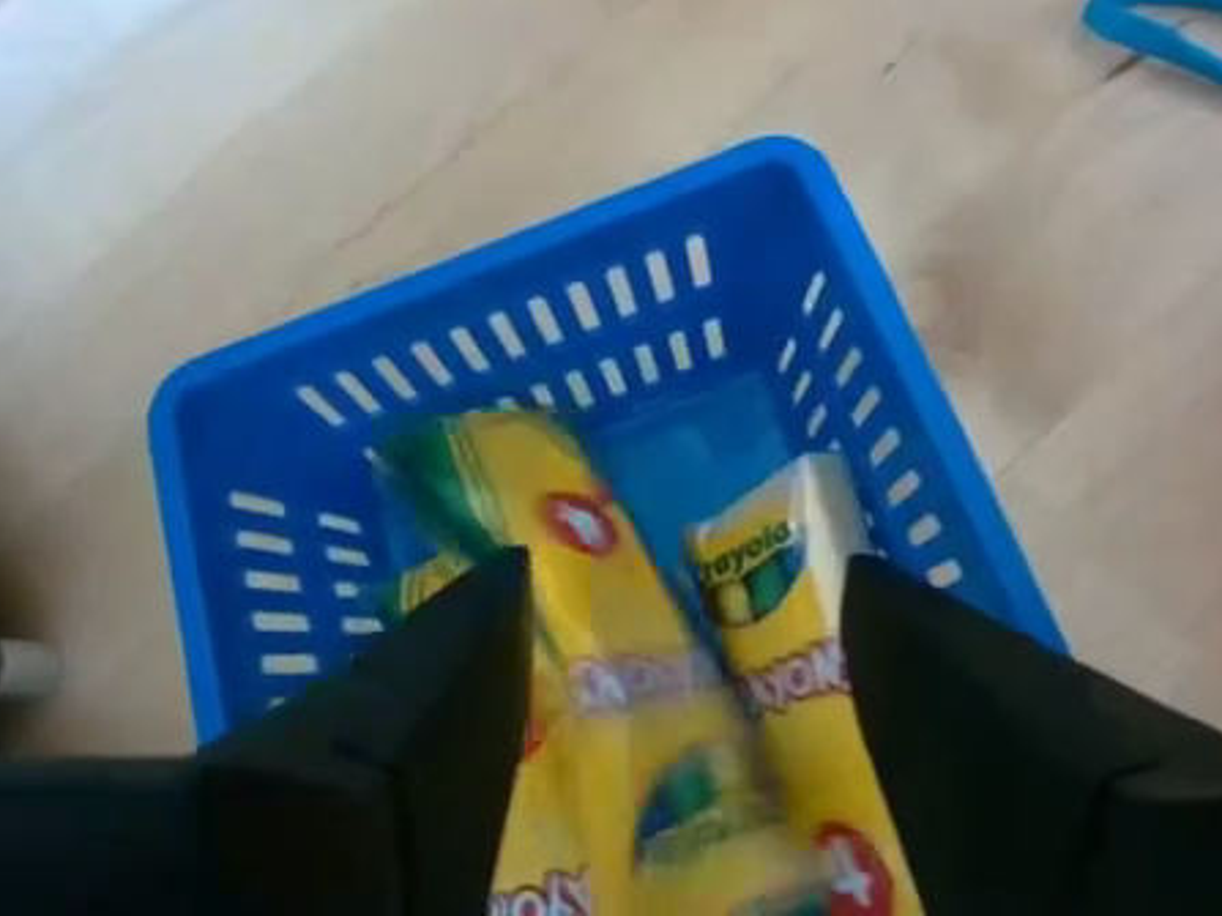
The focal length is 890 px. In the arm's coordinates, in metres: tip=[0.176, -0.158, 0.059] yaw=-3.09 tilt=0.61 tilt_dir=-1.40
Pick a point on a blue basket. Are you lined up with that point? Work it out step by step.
Blue basket: pixel (534, 288)
Where the gripper would land if lowered straight down: (680, 603)
Error right in the picture: about -0.020 m
Error up in the picture: about 0.044 m
Picture right, in the arm's axes = (cos(yaw), sin(yaw)) = (cos(-3.09), sin(-3.09)) = (-0.999, -0.052)
Picture up, in the arm's axes = (-sin(yaw), cos(yaw)) = (0.052, -0.999)
Move = error right * picture right + error up * picture up = -0.020 * (-0.999, -0.052) + 0.044 * (0.052, -0.999) = (0.022, -0.043) m
Target = tip + move = (0.176, -0.158) + (0.022, -0.043) = (0.198, -0.201) m
Length of the move = sqrt(0.022^2 + (-0.043)^2) = 0.048 m
Lined up (within 0.02 m)? 0.048 >= 0.02, so no
